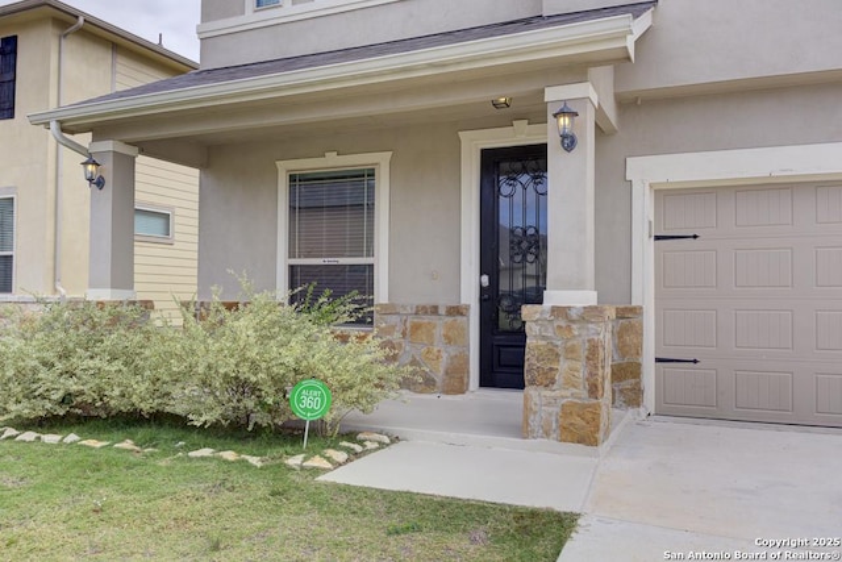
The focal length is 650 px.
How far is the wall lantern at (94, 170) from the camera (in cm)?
644.9
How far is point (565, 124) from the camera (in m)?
4.473
